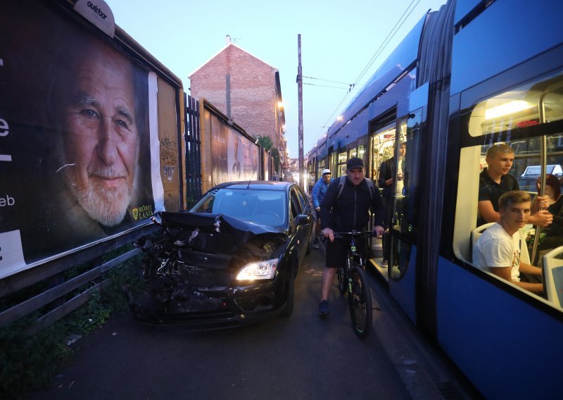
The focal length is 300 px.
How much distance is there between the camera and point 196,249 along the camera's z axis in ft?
10.8

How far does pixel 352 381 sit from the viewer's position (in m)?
2.63

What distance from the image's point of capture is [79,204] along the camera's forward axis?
12.7 ft

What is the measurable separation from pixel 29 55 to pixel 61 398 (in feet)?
10.5

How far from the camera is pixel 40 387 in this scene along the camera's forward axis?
250cm

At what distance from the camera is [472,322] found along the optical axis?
2.26 metres

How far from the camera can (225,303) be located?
119 inches

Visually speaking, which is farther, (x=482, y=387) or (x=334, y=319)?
(x=334, y=319)

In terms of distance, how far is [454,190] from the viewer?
2.53 metres

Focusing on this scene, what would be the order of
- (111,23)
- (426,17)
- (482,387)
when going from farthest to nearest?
(111,23)
(426,17)
(482,387)

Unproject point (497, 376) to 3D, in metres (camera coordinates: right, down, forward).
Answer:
(1.43, 1.17, 2.01)

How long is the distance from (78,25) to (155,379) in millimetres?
4200

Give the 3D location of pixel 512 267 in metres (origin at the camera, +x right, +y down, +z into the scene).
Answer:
(1.68, 0.49, 2.20)

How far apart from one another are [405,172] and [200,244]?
2.48m

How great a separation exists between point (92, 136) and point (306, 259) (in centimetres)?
442

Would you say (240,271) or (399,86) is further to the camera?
(399,86)

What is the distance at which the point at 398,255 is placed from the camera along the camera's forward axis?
3701 millimetres

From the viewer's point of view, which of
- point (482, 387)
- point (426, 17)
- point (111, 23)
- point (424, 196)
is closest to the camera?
point (482, 387)

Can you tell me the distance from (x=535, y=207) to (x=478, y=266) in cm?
57

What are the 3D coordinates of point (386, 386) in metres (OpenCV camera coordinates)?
(0.89, 1.58, 2.57)

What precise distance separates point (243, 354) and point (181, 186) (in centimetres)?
508

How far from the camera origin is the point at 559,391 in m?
1.58

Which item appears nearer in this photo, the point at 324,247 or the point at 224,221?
the point at 224,221
